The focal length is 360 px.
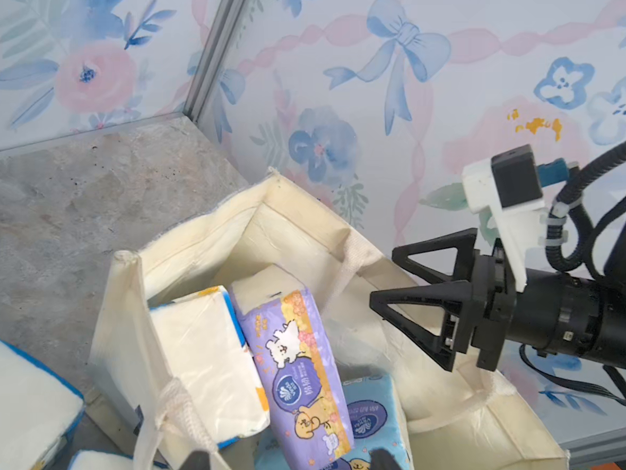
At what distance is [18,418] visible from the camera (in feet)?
0.768

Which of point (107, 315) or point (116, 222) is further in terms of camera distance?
point (116, 222)

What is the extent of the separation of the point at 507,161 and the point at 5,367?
1.271ft

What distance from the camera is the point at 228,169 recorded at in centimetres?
72.8

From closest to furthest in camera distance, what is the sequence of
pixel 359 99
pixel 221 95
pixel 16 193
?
pixel 16 193 → pixel 359 99 → pixel 221 95

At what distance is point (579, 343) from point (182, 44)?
0.704 m

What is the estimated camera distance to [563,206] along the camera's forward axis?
0.259 m

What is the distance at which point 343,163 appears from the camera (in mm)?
704

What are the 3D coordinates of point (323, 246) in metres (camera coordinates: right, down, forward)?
(0.009, 0.011, 0.323)

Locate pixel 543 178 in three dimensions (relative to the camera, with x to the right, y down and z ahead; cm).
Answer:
(15.6, -3.5, 25.7)

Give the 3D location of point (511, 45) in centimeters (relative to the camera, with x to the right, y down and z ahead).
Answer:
(26.9, -24.0, 52.5)

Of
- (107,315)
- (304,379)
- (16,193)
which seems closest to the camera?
(107,315)

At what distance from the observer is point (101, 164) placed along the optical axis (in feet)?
1.820

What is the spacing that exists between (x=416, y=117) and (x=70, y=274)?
55.9 cm

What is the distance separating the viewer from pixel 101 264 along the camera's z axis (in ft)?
1.518

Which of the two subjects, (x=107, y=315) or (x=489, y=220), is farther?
(x=489, y=220)

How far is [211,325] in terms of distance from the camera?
0.225 meters

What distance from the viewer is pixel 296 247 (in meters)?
0.327

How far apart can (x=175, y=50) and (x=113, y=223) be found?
33.4 cm

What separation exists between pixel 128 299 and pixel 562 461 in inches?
13.60

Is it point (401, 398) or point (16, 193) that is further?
point (16, 193)

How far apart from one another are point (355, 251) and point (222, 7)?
22.96 inches

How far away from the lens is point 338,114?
674 mm
